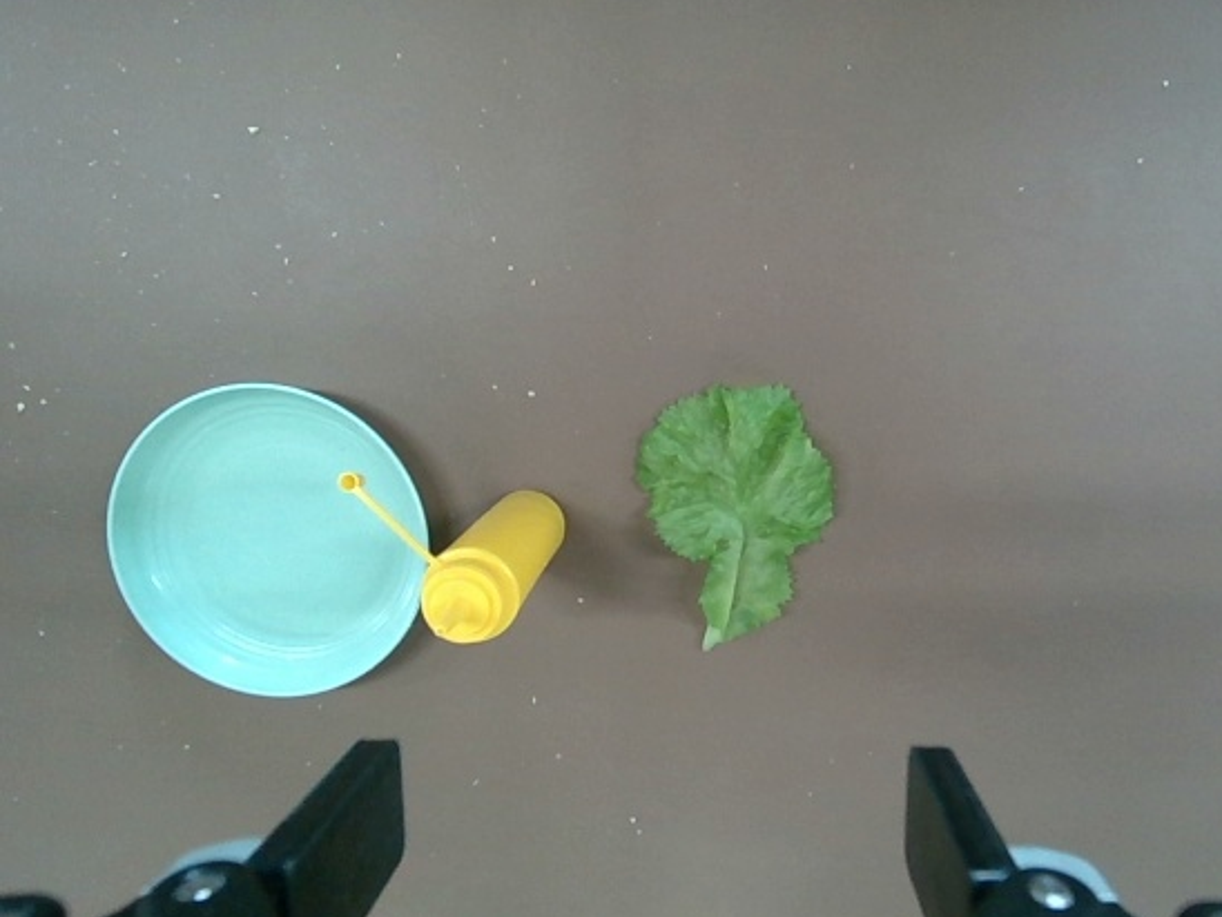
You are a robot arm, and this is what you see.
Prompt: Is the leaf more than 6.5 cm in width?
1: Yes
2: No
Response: 1

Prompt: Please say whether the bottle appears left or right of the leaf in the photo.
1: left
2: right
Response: 1

